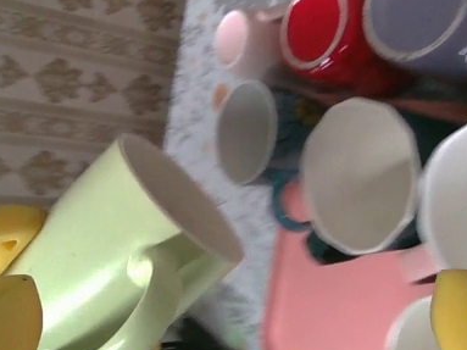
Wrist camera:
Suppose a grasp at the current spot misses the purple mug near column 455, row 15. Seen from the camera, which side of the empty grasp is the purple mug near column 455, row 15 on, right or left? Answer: Right
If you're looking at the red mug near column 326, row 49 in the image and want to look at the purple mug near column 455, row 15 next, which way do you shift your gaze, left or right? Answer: Right
